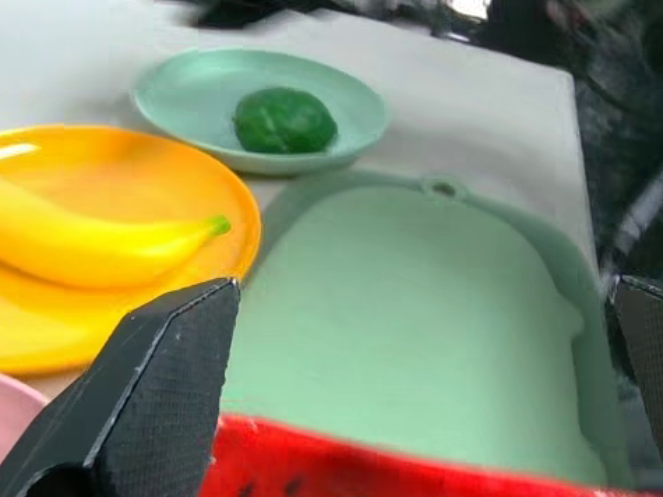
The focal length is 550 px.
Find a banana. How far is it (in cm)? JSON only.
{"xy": [56, 245], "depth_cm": 27.1}
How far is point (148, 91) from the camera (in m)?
0.456
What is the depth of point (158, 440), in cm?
6.8
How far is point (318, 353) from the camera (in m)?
0.266
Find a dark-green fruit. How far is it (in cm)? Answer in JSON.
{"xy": [275, 119], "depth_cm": 38.5}
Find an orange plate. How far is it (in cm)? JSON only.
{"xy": [9, 321], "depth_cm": 25.1}
